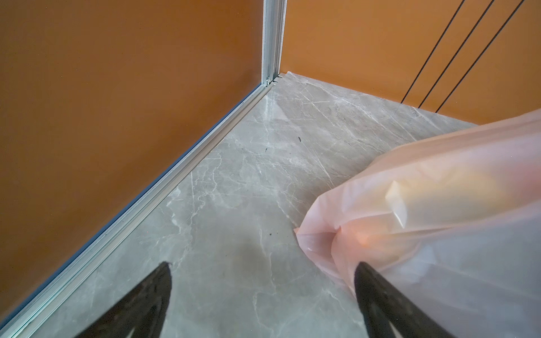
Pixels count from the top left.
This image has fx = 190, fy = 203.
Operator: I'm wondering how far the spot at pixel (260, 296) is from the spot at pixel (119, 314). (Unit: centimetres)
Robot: 15.1 centimetres
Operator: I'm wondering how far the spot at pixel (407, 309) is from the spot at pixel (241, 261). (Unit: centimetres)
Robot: 16.8 centimetres
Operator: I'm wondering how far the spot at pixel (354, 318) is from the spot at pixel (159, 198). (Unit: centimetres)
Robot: 25.5 centimetres
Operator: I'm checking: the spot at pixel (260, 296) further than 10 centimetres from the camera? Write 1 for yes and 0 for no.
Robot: 1
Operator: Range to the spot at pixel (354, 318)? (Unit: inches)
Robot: 7.0 inches
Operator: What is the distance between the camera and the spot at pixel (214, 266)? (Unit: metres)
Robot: 0.201 metres
